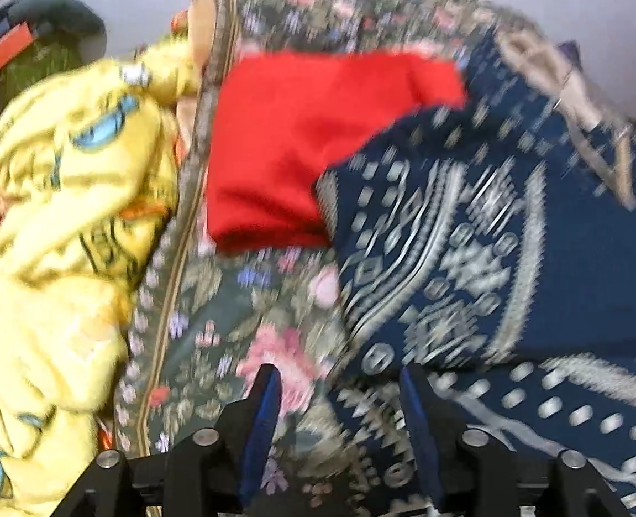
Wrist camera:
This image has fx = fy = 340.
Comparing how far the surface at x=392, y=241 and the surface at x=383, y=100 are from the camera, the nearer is the surface at x=392, y=241.
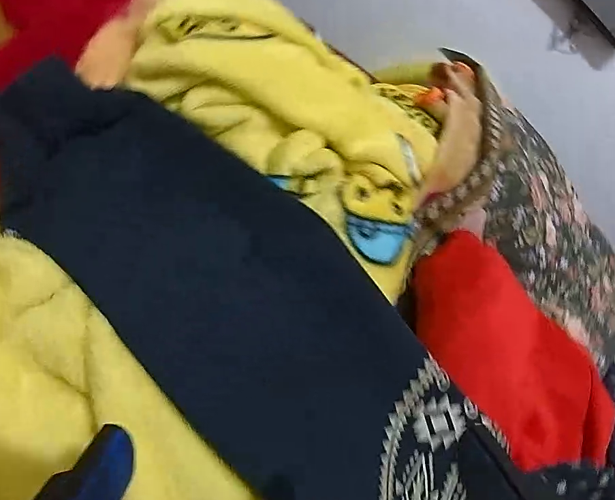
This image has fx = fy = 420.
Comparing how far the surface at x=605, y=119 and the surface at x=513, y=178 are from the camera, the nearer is the surface at x=513, y=178.
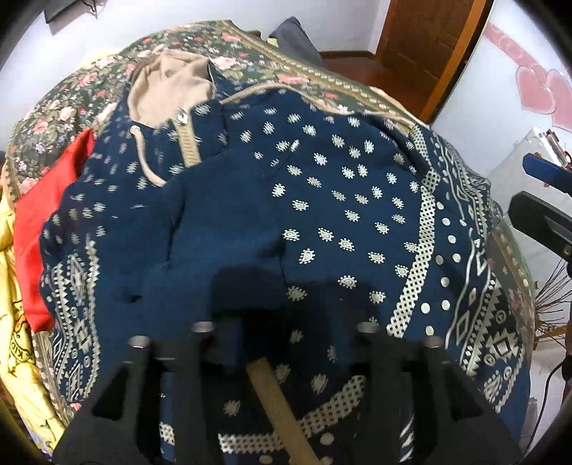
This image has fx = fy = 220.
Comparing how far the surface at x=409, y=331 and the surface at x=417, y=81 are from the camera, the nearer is the surface at x=409, y=331.
